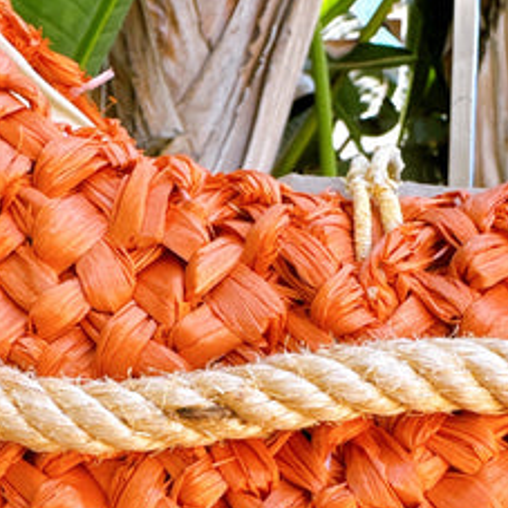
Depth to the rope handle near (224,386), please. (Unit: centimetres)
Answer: 53.1 centimetres
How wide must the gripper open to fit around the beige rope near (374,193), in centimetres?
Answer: 1.6 centimetres
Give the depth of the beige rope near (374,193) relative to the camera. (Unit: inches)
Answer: 22.1 inches
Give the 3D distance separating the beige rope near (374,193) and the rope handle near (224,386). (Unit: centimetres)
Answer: 8.1 centimetres
